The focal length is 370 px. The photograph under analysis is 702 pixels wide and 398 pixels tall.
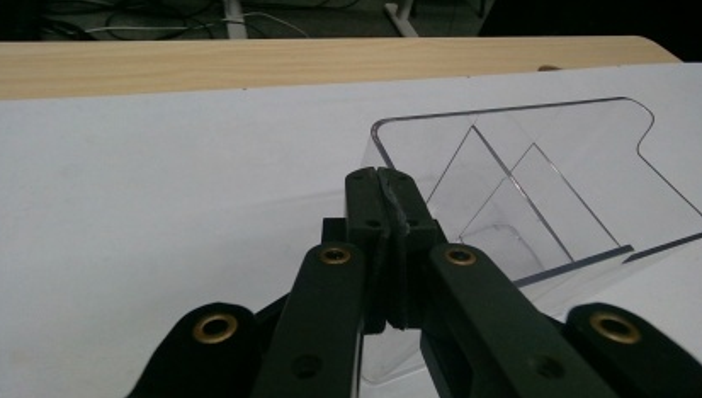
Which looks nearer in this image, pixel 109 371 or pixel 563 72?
pixel 109 371

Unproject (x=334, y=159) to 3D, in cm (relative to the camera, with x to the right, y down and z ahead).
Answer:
(-1.1, -2.6, 24.2)

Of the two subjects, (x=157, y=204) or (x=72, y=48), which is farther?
(x=72, y=48)

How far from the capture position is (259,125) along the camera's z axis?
0.819 ft

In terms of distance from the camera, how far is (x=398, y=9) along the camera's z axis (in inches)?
64.40

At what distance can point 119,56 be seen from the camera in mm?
294

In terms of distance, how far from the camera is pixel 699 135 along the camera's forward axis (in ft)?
1.118

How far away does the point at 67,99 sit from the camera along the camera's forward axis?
232 millimetres

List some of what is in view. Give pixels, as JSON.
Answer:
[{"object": "organizer", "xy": [543, 164]}]

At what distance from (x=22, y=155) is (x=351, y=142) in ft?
0.622

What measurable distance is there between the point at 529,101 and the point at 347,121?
0.170m

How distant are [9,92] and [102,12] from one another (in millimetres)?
1434

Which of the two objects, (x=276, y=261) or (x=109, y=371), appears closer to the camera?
(x=109, y=371)

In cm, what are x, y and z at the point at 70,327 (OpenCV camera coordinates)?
(-12.0, 5.5, 15.6)

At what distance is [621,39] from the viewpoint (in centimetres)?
49.5

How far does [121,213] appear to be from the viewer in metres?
0.192

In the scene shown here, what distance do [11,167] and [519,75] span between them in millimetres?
386

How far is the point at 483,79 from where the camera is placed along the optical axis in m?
0.331
